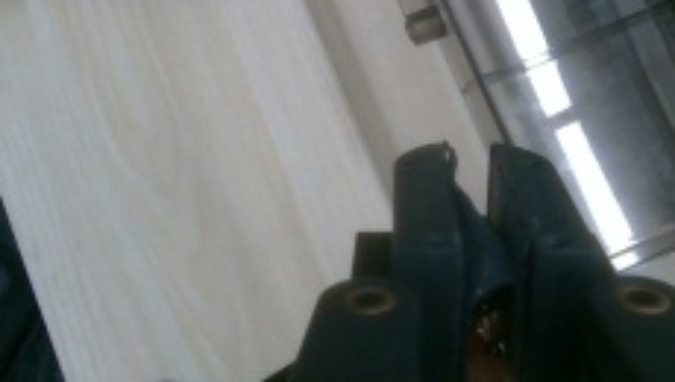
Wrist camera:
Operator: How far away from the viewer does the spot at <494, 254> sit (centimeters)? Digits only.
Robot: 9.0
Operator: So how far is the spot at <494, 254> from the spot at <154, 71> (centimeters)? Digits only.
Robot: 22.4
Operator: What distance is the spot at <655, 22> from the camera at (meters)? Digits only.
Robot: 0.217
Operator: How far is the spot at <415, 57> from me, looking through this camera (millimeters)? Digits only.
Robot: 283
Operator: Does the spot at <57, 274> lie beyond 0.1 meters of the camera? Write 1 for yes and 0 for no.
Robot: 1
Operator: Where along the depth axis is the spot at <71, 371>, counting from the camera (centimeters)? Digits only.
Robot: 26.8
